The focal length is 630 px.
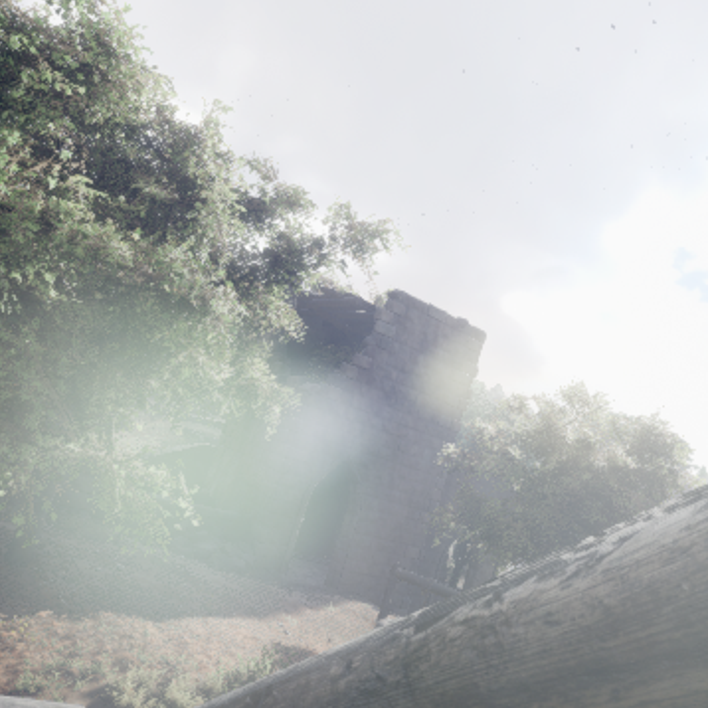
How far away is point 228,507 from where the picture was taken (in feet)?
69.1

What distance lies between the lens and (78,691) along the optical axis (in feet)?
26.2

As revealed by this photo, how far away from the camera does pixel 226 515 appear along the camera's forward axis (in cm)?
1896

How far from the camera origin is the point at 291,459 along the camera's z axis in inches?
741

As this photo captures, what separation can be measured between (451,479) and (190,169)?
16664 millimetres

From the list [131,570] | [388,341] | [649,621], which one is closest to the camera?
[649,621]

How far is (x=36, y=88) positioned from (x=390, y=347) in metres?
15.5

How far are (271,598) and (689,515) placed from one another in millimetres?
14638

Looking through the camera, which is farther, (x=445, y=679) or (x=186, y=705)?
(x=186, y=705)

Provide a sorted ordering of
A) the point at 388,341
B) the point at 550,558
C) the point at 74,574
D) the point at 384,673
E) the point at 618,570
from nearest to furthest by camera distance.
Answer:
the point at 618,570, the point at 550,558, the point at 384,673, the point at 74,574, the point at 388,341

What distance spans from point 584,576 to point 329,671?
992 mm

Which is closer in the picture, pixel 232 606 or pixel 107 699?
pixel 107 699

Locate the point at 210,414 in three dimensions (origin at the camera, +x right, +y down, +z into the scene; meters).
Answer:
(-12.18, 5.51, 55.70)

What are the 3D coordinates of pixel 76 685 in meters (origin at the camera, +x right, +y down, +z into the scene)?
(-3.47, 4.21, 7.97)

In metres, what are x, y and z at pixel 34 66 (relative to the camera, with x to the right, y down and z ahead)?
(-2.73, -2.45, 5.92)

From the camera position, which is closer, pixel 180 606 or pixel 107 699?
pixel 107 699

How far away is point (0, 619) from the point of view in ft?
29.5

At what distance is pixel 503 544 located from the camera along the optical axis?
1434 centimetres

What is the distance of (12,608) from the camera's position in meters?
9.34

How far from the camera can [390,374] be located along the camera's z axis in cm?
2050

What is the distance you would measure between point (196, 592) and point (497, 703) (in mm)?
12494

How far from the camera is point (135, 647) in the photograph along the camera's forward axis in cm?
924

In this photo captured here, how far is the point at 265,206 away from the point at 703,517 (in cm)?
1170
